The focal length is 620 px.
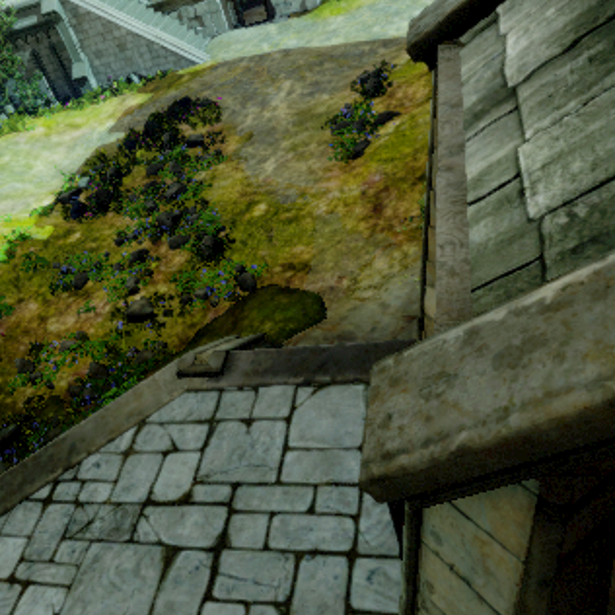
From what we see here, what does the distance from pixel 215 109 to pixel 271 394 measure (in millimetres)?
13658

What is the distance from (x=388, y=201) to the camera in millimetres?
12958

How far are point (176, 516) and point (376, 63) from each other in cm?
1579

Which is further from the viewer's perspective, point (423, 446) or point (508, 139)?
point (508, 139)

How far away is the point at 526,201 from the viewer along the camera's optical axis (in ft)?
10.1

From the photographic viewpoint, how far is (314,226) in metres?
13.2

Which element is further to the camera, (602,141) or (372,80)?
(372,80)

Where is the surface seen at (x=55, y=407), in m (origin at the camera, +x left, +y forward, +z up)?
(4.63, 10.83, -1.85)

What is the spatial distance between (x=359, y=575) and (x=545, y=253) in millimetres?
4392

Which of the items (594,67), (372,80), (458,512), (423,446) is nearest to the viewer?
(423,446)

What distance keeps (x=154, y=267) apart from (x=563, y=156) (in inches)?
450

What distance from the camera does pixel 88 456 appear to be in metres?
8.07

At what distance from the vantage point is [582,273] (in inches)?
85.2

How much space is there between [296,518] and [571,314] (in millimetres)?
5216

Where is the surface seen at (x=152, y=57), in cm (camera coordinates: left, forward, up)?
(607, 2409, 953)

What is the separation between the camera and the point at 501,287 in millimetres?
2789

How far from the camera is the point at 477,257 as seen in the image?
306 centimetres

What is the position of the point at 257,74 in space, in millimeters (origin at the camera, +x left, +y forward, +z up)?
(1784, 21281, 7670)

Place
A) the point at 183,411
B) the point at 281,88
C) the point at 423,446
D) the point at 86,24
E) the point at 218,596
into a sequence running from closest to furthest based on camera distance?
the point at 423,446, the point at 218,596, the point at 183,411, the point at 281,88, the point at 86,24

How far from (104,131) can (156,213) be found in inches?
308

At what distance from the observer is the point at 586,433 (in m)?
1.87

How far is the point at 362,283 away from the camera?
446 inches

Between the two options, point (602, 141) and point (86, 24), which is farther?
point (86, 24)
